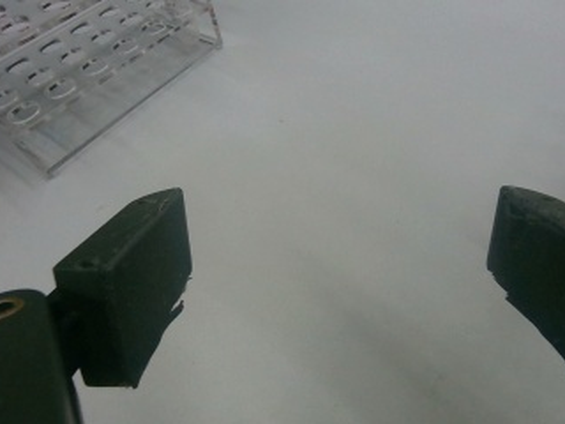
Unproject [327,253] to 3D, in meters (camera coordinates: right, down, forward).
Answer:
(0.021, 0.019, 0.177)

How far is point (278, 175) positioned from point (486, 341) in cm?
12.6

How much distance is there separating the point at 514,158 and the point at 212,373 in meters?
0.178

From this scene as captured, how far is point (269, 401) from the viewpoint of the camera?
144 mm

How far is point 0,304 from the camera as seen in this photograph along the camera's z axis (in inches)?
2.67

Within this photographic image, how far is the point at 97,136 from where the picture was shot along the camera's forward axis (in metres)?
0.252

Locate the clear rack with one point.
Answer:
(71, 71)

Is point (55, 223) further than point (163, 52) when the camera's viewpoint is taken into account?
No

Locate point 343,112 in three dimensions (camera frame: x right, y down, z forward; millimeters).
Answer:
(37, -61, 231)

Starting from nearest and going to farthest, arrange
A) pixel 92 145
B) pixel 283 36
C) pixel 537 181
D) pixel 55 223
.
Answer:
pixel 537 181 < pixel 55 223 < pixel 92 145 < pixel 283 36

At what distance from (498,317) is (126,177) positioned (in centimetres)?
20.2

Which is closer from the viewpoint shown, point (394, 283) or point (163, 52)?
point (394, 283)

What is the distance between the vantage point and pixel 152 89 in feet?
0.891

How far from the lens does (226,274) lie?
0.179 meters

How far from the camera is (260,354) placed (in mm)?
155

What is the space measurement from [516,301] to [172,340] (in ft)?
0.435

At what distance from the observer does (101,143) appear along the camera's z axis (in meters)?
0.247

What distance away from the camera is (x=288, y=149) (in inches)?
8.65
